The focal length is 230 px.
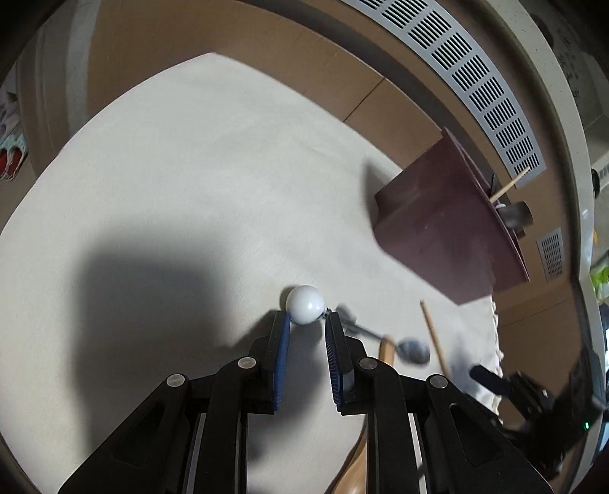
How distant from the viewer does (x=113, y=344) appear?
74 mm

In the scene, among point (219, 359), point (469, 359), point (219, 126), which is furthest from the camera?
point (469, 359)

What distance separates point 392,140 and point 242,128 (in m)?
0.216

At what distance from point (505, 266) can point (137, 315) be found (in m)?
0.289

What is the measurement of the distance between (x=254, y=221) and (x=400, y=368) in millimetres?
153

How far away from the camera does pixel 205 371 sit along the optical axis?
94mm

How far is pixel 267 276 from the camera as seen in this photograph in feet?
0.434

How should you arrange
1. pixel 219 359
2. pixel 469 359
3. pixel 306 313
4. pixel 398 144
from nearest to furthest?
pixel 219 359
pixel 306 313
pixel 469 359
pixel 398 144

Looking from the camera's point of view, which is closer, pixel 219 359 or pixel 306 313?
pixel 219 359

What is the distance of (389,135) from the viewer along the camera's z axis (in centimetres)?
27.9

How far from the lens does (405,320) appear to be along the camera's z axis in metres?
0.181

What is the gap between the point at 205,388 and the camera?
69 millimetres

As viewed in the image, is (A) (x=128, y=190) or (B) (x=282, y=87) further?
(B) (x=282, y=87)

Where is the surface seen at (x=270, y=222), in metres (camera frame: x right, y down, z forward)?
(-0.022, -0.022, 0.148)

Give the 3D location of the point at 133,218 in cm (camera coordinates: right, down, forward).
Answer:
(-9.3, -2.1, 10.1)

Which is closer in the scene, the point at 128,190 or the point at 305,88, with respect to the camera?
the point at 128,190

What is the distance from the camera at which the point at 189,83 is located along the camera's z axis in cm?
15.9

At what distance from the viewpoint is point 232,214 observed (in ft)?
0.443

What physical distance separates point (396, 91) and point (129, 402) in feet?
1.213

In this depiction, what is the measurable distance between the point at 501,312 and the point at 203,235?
962 mm

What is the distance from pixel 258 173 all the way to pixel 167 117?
3.55 inches

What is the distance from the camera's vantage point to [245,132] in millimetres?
169

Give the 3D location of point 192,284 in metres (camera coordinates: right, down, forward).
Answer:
(-0.057, 0.014, 0.107)
